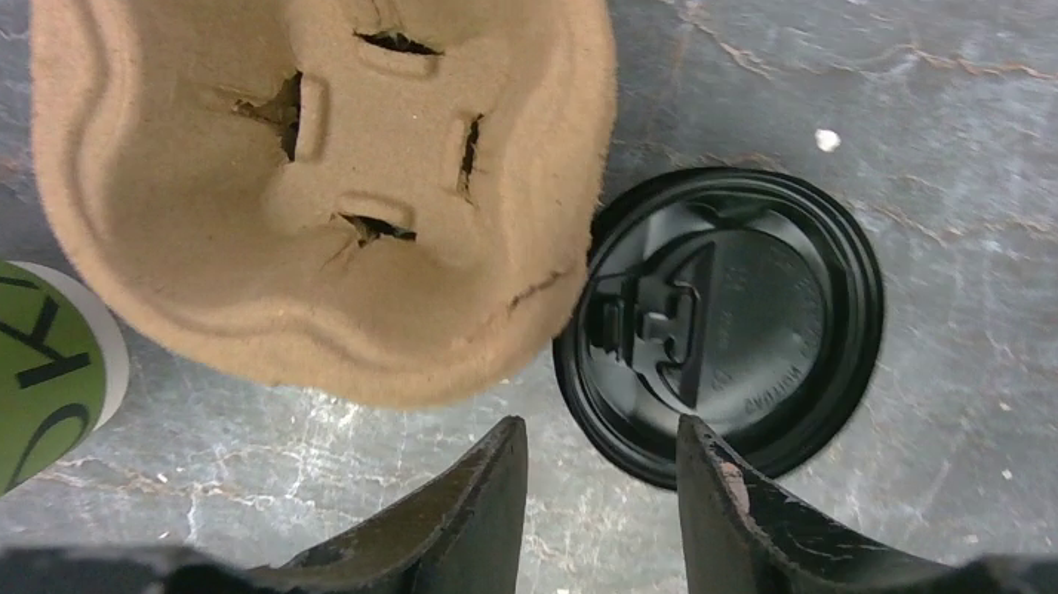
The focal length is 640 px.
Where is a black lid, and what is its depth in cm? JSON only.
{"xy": [720, 329], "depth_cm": 18.9}
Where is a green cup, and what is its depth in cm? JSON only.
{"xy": [49, 365], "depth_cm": 17.2}
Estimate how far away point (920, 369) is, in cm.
21.8
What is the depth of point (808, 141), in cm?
19.9
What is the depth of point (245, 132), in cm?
14.6
